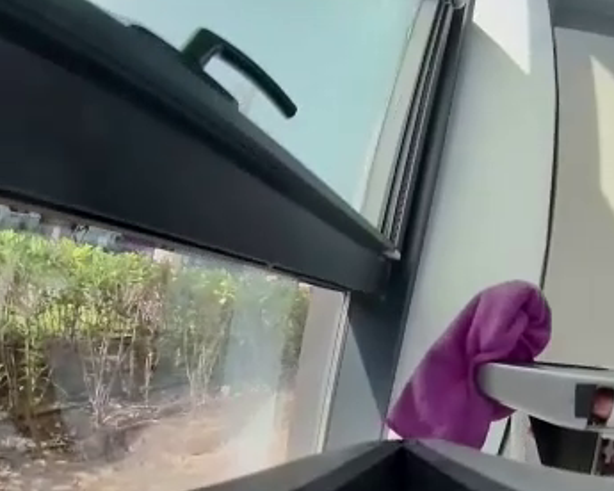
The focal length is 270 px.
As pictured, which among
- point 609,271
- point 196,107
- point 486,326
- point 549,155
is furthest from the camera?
point 549,155

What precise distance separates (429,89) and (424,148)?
0.15m

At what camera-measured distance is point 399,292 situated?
520 mm

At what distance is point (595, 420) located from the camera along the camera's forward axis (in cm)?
6.8

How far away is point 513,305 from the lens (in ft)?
0.45

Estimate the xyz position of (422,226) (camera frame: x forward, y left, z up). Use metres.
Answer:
(0.540, -0.240, 0.047)

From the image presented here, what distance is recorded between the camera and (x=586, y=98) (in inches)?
15.87

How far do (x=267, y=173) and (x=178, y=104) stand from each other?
10.4 cm

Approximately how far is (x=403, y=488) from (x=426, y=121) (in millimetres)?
649

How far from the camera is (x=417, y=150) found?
0.54 metres

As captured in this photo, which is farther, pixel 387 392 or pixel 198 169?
pixel 387 392

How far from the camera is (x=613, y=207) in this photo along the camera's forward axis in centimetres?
32.5

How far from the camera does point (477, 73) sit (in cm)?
58.4

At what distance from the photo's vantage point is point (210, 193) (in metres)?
0.24

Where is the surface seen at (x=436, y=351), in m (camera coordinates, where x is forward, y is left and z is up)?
(0.156, -0.086, -0.071)

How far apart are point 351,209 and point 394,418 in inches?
11.43

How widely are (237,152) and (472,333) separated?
24.2 cm

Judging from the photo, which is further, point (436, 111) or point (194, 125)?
point (436, 111)

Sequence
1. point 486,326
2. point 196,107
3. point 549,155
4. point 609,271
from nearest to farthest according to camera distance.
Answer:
point 486,326 < point 196,107 < point 609,271 < point 549,155

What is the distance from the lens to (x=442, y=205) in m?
0.55

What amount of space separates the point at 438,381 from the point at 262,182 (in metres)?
0.24

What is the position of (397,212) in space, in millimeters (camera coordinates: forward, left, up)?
(516, -174, 70)

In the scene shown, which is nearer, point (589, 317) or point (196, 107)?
point (196, 107)
